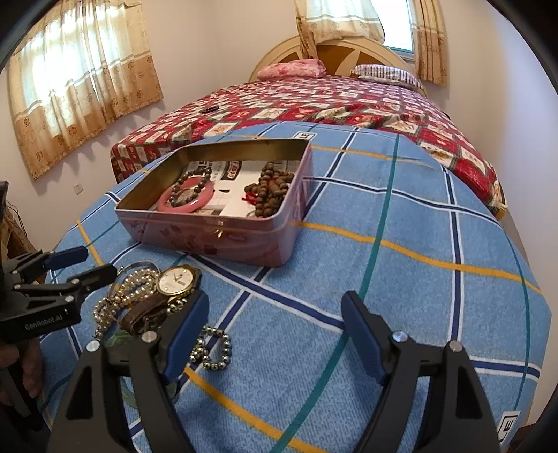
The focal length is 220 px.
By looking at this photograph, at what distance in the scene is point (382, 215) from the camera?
0.596 ft

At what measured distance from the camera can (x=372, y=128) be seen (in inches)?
14.21

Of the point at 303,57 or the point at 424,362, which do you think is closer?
the point at 424,362

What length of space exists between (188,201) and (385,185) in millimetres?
229

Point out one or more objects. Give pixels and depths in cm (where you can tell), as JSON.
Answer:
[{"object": "gold watch", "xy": [176, 281], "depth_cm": 15.7}, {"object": "open pink tin", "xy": [223, 237], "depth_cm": 15.7}, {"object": "metallic bead chain", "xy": [213, 352]}]

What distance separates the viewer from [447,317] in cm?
10.3

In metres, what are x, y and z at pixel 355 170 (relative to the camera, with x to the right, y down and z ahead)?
(0.104, -0.084, 0.242)

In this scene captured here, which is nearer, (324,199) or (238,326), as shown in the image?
(238,326)

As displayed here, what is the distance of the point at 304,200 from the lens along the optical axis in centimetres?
20.7

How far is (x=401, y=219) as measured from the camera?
6.81 inches

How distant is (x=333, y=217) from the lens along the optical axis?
19.4 centimetres

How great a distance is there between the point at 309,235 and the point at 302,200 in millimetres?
35

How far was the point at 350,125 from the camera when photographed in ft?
1.243

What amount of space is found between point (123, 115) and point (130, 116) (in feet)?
0.518

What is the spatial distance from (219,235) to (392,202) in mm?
169

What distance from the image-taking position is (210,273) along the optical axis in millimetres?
172

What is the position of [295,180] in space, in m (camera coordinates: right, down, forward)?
(0.018, -0.045, 0.164)

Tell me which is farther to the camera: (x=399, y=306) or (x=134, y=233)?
(x=134, y=233)
